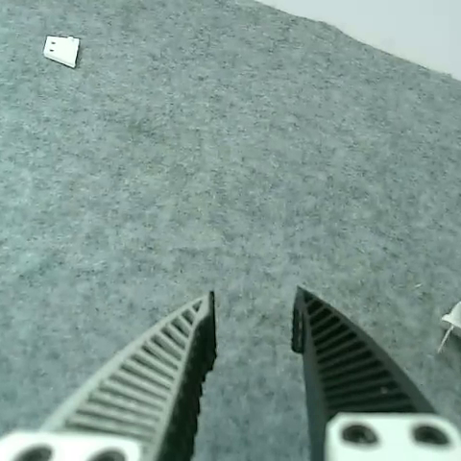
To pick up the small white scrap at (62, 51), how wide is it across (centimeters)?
1.7 cm, roughly.

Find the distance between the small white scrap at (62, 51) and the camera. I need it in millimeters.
Close to 217 mm.

